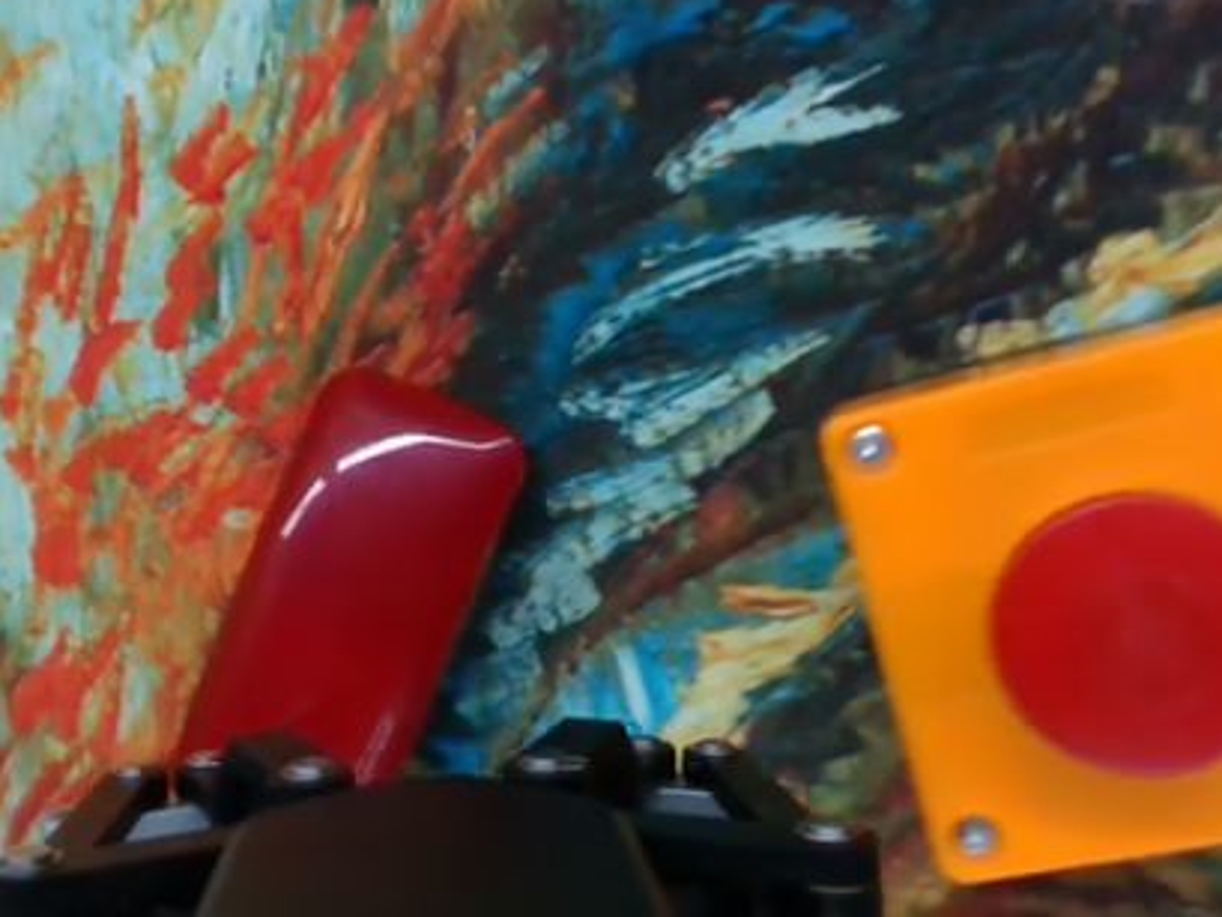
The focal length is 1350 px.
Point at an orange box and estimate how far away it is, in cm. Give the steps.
Pixel: (1100, 494)
Opposite edges: (1061, 347), (1187, 848)
Span in the image = sqrt((1187 - 1061)^2 + (848 - 347)^2) = 517 px
Physical span ≈ 7.9 cm
Distance from the camera = focal length * physical span / span in the image = 1350 * 7.9 / 517 = 20.6 cm
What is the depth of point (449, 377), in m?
0.30
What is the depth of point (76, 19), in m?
0.33
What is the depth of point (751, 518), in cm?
28.5
